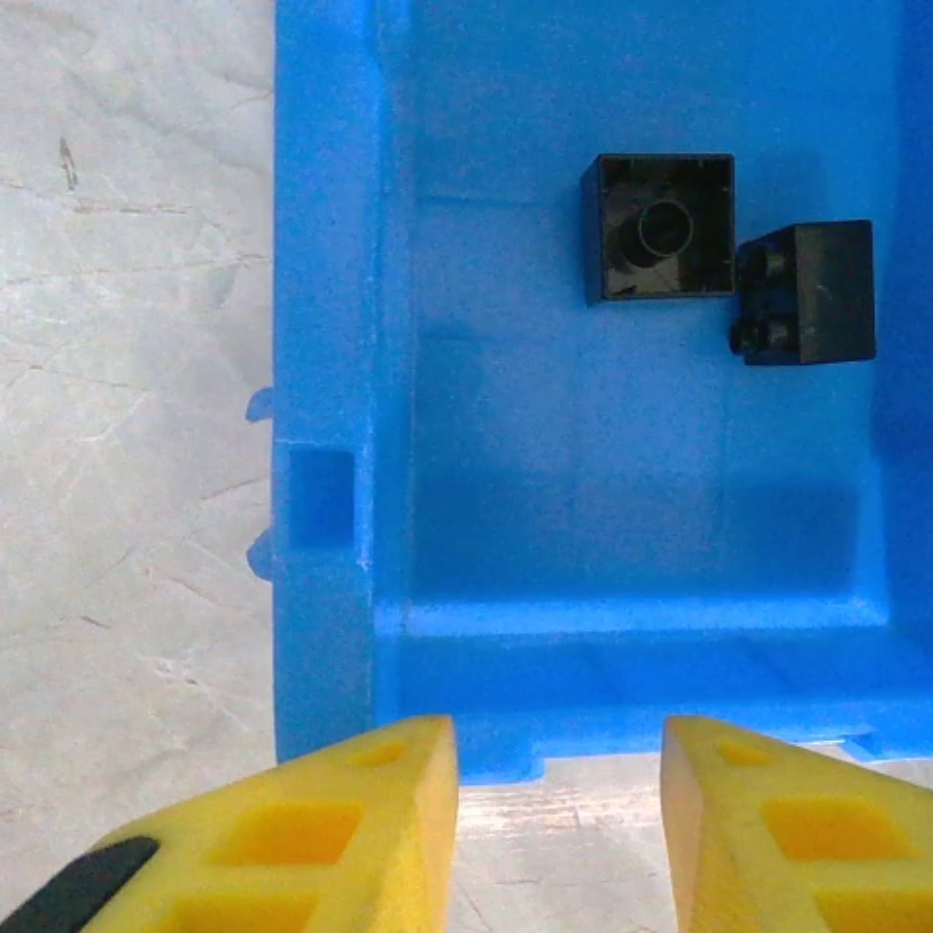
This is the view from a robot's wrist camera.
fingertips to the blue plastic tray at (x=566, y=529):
4 inches
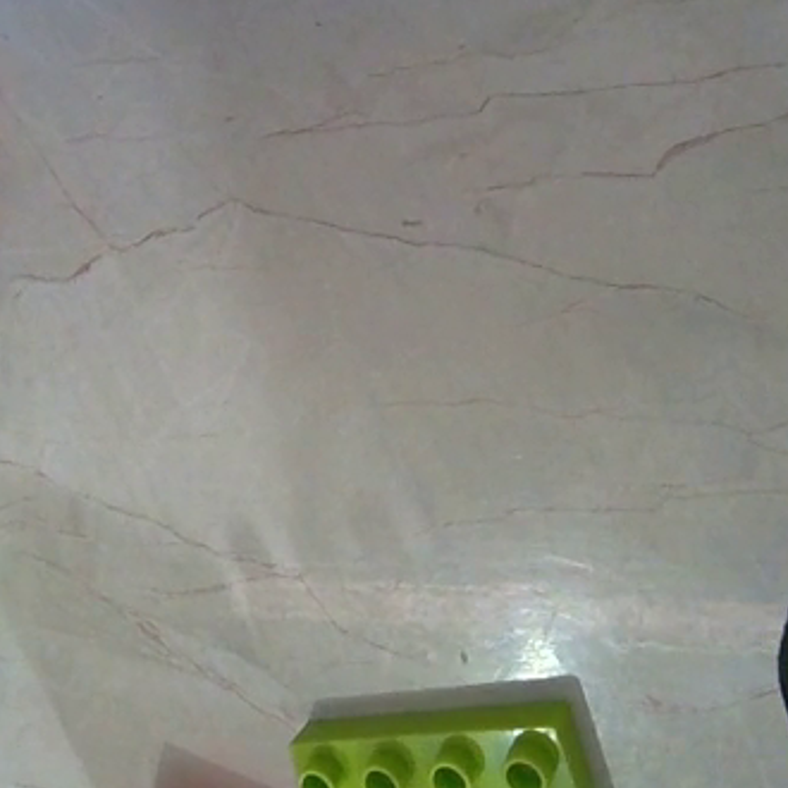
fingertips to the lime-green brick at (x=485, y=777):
5 inches
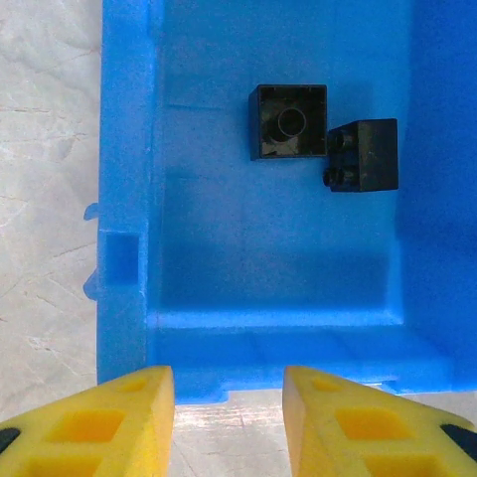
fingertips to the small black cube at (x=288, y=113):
5 inches
